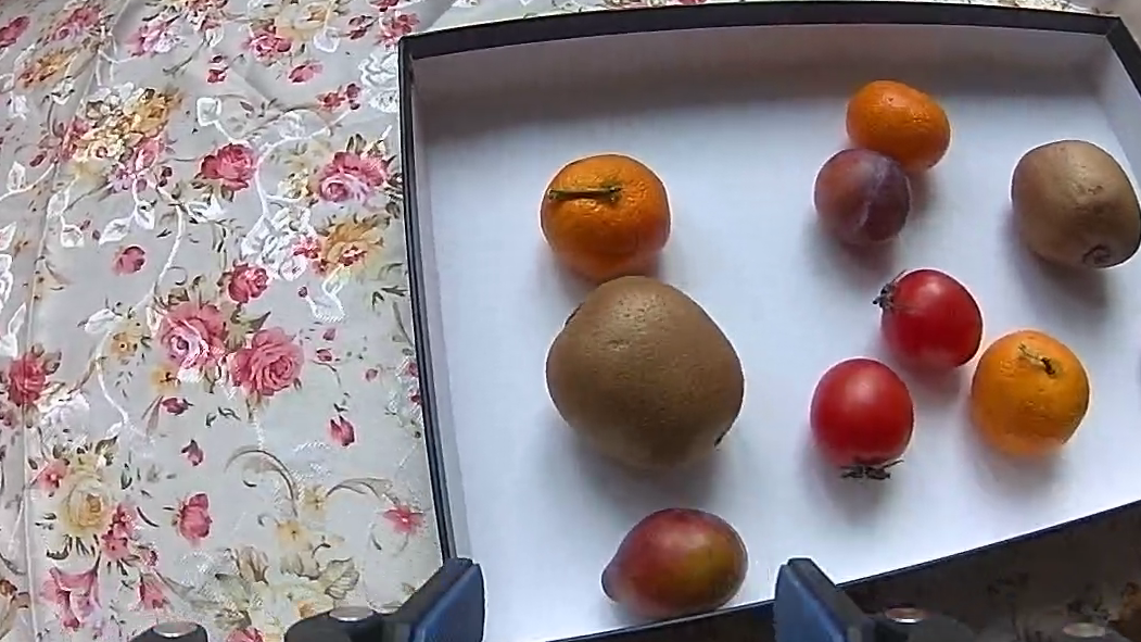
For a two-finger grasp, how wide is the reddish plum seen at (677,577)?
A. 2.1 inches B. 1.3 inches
B. 1.3 inches
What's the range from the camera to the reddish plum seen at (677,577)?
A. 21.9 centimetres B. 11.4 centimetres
A. 21.9 centimetres
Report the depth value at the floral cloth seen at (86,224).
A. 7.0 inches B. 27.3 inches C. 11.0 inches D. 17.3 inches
C. 11.0 inches
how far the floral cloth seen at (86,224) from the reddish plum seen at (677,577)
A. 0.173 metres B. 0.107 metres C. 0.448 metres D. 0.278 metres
D. 0.278 metres
